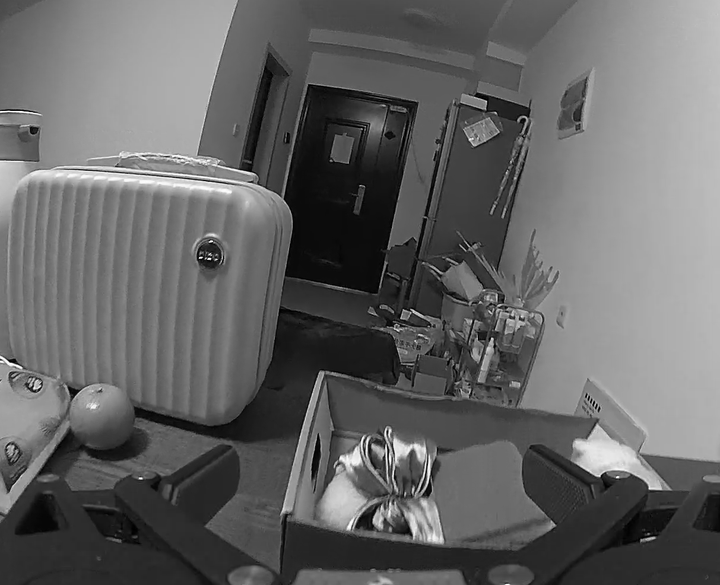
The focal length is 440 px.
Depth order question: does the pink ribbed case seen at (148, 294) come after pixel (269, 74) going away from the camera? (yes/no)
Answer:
no
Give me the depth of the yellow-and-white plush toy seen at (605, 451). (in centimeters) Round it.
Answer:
31 cm
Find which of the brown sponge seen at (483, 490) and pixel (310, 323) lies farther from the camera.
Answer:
pixel (310, 323)
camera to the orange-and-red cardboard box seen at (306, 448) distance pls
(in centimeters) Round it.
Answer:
30 cm
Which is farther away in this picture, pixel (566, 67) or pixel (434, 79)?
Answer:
pixel (434, 79)
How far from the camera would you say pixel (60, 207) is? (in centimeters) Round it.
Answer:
36 cm
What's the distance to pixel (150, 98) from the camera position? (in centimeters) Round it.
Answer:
238 cm
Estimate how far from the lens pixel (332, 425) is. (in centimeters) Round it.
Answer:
45 cm
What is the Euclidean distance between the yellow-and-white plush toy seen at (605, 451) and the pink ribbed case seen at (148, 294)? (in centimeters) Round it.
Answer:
42 cm
